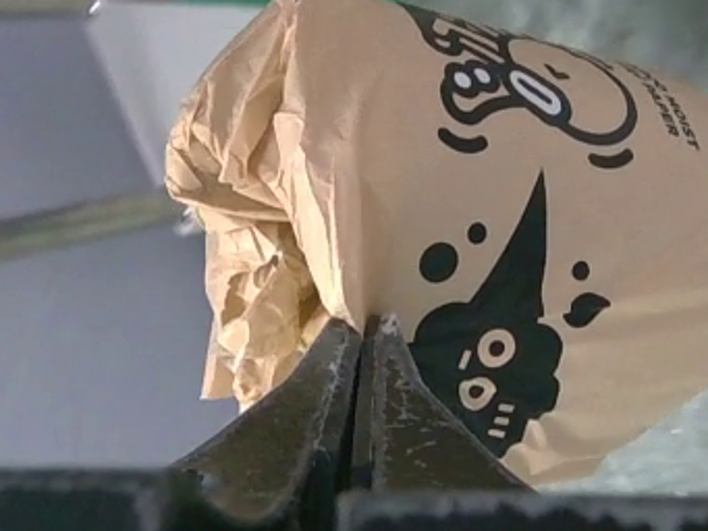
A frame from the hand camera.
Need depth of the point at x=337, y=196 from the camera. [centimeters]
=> Roughly 13.0cm.
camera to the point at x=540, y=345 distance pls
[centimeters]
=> Depth: 15.3cm.
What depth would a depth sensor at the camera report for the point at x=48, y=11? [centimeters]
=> About 52.9cm.
